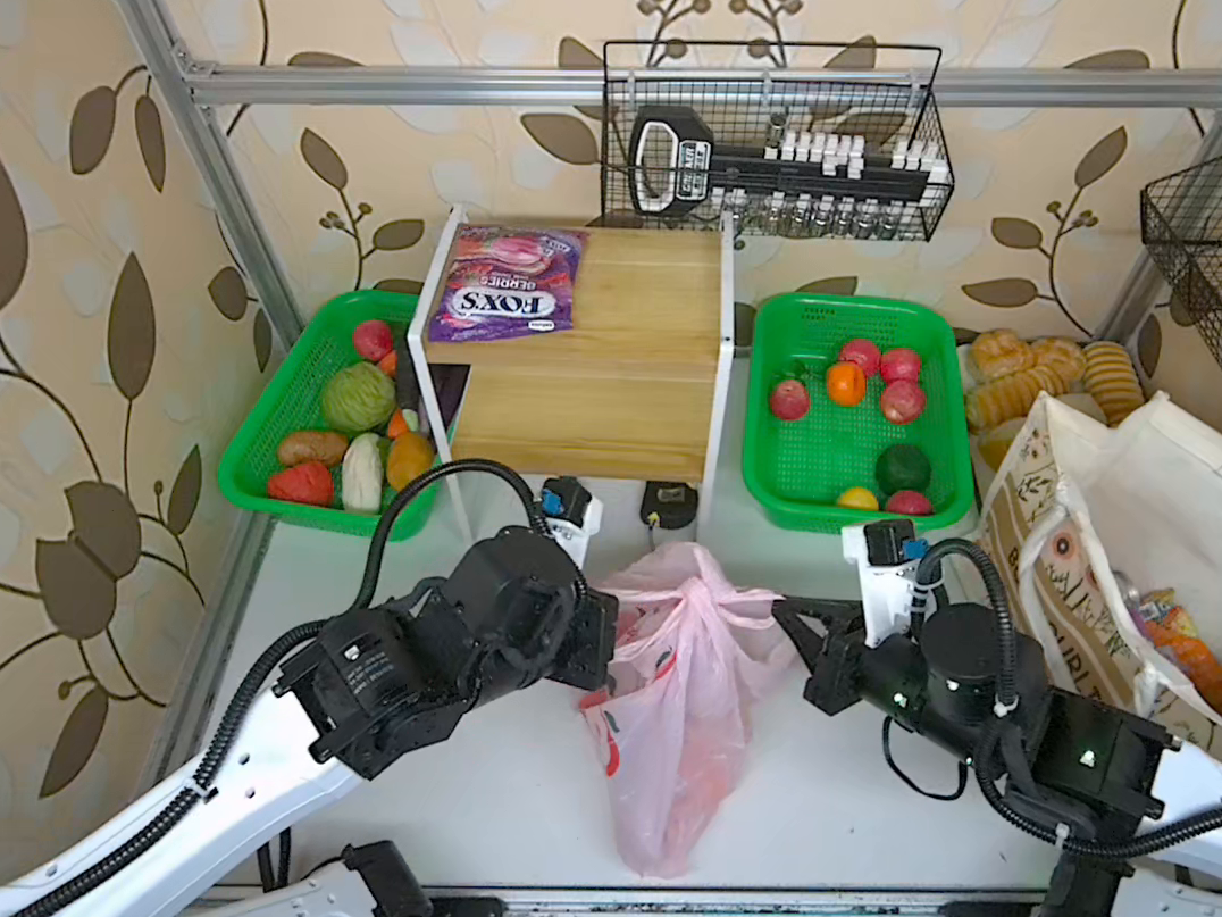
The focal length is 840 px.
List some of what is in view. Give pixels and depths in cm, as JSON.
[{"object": "red strawberry", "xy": [296, 482], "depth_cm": 99.9}, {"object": "green avocado", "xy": [897, 468], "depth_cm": 102.8}, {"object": "green cabbage", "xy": [358, 396], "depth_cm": 105.8}, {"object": "red apple", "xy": [789, 401], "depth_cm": 111.0}]
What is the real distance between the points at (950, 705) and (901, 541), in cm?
12.3
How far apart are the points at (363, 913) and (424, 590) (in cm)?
28.9
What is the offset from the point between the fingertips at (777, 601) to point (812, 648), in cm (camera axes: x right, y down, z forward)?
2.4, 3.2, -3.0
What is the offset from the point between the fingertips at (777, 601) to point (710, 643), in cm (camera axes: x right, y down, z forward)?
-5.9, 3.0, -2.5
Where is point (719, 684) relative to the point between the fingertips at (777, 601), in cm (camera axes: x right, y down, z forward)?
-5.0, 6.5, -1.7
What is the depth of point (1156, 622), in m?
0.847
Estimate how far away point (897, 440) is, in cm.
112.6
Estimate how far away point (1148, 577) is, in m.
0.869
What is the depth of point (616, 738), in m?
0.702
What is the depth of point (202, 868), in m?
0.425
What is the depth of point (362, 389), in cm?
106.0
